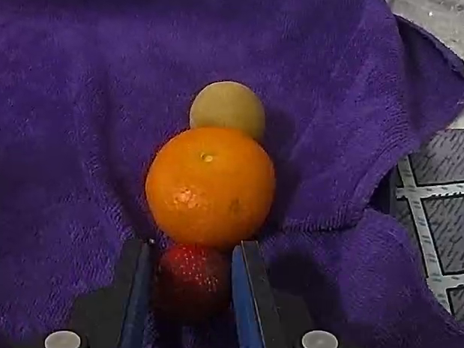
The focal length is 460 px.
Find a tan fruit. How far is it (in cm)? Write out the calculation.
Position in the image: (226, 110)
Edges: (192, 101), (265, 114)
Apparent size = √((265 - 192)² + (114 - 101)²) = 74 px
Actual size ≈ 2.6 cm
Depth = focal length · actual size / apparent size = 460 · 2.6 / 74 = 16.2 cm
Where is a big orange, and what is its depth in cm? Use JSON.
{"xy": [209, 186], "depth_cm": 13.0}
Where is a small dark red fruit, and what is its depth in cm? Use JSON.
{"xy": [193, 281], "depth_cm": 12.2}
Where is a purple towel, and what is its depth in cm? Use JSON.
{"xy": [47, 76], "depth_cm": 21.0}
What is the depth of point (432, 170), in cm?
16.5
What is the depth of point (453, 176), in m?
0.161
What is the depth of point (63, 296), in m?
0.134
